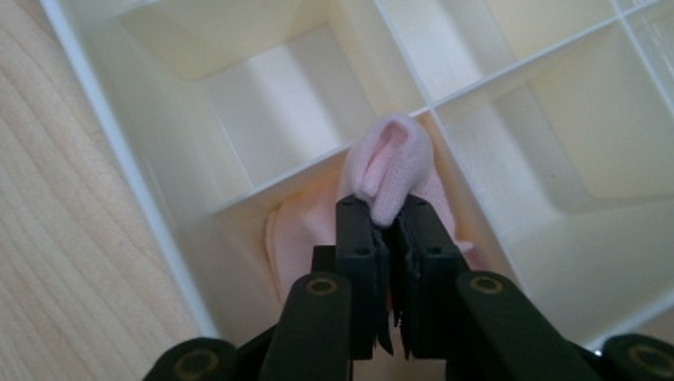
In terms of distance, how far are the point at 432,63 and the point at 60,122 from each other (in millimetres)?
145

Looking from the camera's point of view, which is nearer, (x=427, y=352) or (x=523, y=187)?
(x=427, y=352)

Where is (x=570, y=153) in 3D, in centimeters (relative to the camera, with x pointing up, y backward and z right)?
(1.4, -14.7, 9.3)

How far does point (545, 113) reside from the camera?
0.149 m

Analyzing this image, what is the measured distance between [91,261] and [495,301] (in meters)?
0.140

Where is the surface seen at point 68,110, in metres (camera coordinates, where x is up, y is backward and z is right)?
(0.030, -0.146, -0.101)

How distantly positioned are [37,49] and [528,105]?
0.192 meters

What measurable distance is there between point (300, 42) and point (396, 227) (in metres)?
0.094

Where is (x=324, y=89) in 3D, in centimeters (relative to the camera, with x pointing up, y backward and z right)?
(3.9, -14.8, -0.5)

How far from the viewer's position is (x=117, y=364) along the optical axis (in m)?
0.137

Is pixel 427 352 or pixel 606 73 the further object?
pixel 606 73

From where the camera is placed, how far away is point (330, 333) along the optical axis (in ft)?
0.187

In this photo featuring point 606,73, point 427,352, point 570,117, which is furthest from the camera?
point 570,117

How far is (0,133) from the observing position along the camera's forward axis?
14.4 cm

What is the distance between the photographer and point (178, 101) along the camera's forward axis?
0.140 m

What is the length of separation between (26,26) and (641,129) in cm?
22.0

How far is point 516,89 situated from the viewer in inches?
5.88

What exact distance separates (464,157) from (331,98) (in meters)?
0.057

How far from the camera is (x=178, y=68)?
0.444 feet

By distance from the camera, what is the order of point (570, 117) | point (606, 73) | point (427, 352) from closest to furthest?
point (427, 352), point (606, 73), point (570, 117)

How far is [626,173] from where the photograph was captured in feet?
0.419

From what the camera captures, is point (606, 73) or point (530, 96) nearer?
point (606, 73)

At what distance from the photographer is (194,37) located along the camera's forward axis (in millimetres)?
123
